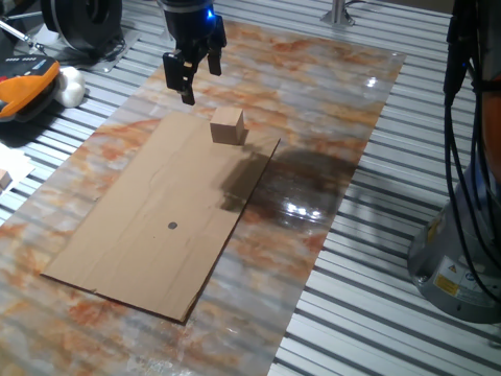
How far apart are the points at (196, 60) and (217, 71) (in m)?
0.097
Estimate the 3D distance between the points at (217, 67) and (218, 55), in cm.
2.3
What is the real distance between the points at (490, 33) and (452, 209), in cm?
28.9
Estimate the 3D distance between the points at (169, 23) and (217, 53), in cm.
12.0
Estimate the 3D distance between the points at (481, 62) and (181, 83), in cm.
43.3
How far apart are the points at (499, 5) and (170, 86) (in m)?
0.476
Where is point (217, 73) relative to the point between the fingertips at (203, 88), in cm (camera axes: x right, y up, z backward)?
2.3, 3.0, -2.1
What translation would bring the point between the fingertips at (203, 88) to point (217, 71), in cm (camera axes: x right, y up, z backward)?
2.4, 3.3, -1.8
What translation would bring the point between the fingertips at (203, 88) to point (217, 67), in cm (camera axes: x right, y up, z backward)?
2.4, 3.9, -1.0
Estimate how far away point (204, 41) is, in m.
0.769
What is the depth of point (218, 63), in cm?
83.8
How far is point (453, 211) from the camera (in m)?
0.698
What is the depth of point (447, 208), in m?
0.713
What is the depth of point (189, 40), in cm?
73.4
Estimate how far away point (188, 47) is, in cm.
73.8
